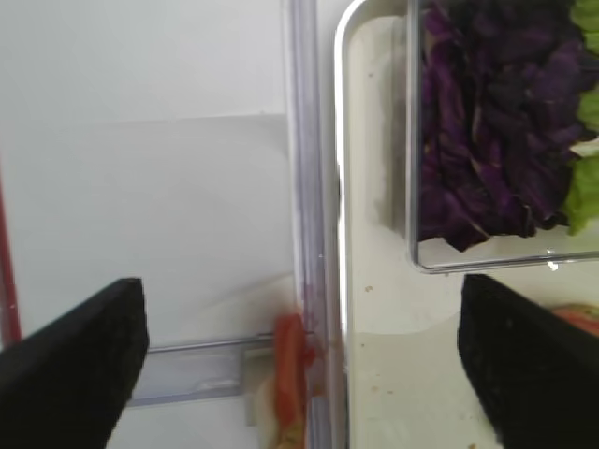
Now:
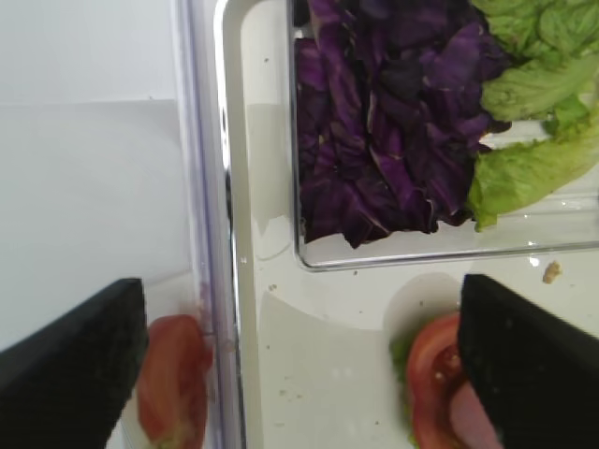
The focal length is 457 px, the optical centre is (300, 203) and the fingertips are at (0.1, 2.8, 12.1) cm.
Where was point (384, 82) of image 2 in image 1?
[492, 95]
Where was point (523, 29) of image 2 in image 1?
out of view
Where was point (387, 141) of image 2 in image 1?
[489, 150]
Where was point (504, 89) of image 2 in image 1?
[598, 100]
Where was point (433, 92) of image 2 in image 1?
[535, 103]
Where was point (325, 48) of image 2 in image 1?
[435, 64]
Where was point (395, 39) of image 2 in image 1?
[499, 55]
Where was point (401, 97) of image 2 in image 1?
[505, 109]
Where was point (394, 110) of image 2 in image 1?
[497, 121]
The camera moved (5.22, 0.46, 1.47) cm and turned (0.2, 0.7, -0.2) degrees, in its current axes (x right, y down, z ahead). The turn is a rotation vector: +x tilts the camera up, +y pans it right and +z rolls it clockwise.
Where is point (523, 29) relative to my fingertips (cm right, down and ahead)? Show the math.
In image 1: out of view, so can't triangulate
Depth ≈ 22.7 cm
Right of the camera ≈ 10.9 cm
Down from the camera ≈ -8.5 cm
From the fingertips = (right, down, depth) - fingertips = (10.9, -8.5, 22.7) - (0.1, 2.8, 12.1) = (10.8, -11.3, 10.6) cm
Between the fingers? no
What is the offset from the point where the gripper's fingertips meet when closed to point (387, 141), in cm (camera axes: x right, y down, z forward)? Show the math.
In image 1: (489, 150)
Lens distortion: small
With the camera's turn undone = (489, 150) rotated by (-0.2, -0.7, 0.2) degrees = (483, 153)
Shift in x = 483 - 387 = 96 px
Pixels from centre = 483 - 300 = 183 px
Depth = (focal length × move right - pixels from centre × move ahead) / shift = (457 × 5.22 - 183 × 1.47) / 96 = (2385.54 - 269.01) / 96 = 2116.53 / 96 = 22.0 cm
Right of the camera = (x - centre x) × depth / focal length = (387 - 300) × 22.0 / 457 = 4.2 cm
Down from the camera = (y - centre y) × depth / focal length = (141 - 203) × 22.0 / 457 = -3.0 cm
From the fingertips = (right, down, depth) - fingertips = (4.2, -3.0, 22.0) - (0.1, 2.8, 12.1) = (4.1, -5.8, 9.9) cm
Between the fingers? no
